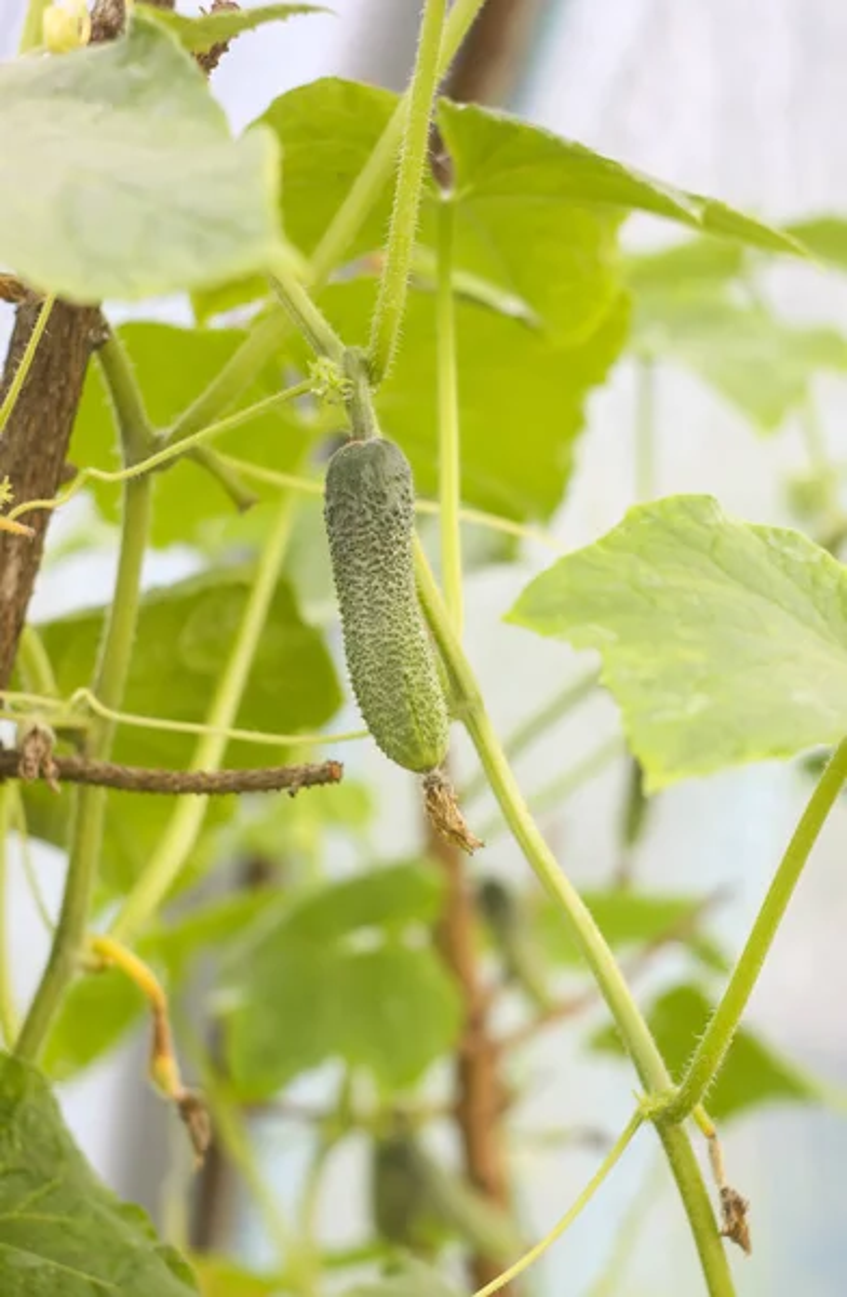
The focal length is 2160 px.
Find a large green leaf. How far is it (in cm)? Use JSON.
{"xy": [495, 197], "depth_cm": 75.1}
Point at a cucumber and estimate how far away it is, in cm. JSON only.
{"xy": [385, 602], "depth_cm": 55.4}
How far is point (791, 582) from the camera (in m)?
0.592
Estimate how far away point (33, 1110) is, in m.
0.655
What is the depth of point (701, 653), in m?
0.552
